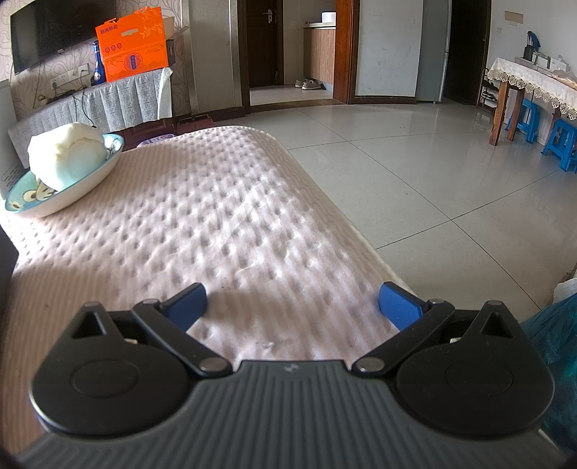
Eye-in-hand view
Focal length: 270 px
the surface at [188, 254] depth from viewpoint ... 18.1 cm
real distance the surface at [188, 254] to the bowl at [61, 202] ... 17.8 cm
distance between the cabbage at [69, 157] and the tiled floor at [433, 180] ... 136.6 cm
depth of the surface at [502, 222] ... 92.9 cm
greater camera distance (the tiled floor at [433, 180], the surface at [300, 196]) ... the tiled floor at [433, 180]
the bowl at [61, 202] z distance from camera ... 20.6 cm
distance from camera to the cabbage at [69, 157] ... 21.4 cm
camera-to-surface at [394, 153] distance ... 142.3 cm
